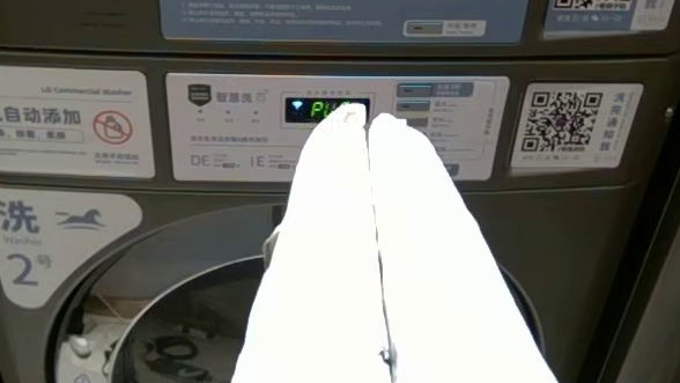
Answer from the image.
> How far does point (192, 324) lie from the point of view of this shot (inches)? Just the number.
31.5
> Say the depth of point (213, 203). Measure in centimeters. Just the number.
68.1
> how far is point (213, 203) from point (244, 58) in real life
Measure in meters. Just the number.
0.149
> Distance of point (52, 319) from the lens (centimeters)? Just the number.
76.5
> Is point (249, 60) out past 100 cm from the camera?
No.
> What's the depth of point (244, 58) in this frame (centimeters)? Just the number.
59.7
